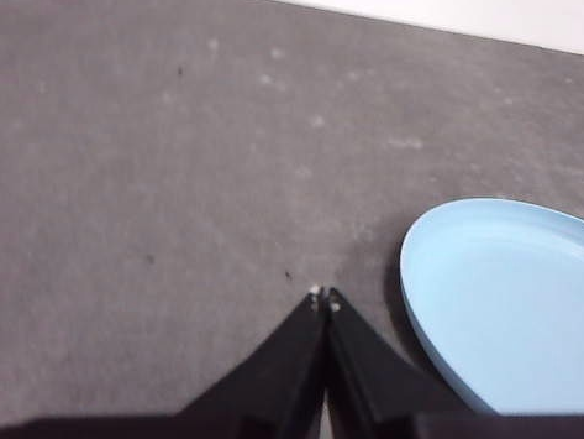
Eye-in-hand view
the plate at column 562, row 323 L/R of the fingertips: right
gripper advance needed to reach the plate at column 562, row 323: 165 millimetres
